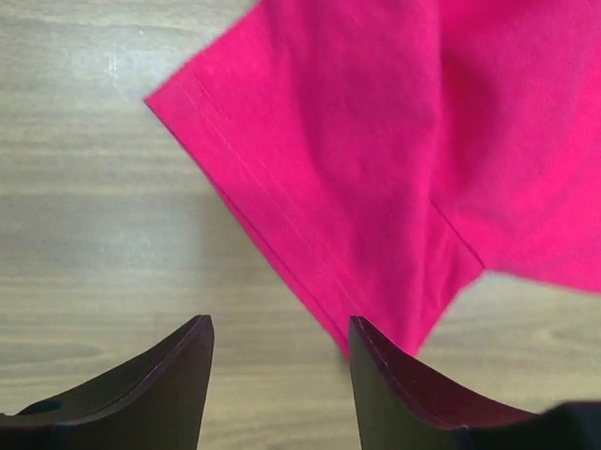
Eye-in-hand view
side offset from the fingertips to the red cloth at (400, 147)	right: 5.0 cm
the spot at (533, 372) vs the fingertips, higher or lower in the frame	lower
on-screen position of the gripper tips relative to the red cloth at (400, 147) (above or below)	below
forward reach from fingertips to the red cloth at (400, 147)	8.0 cm
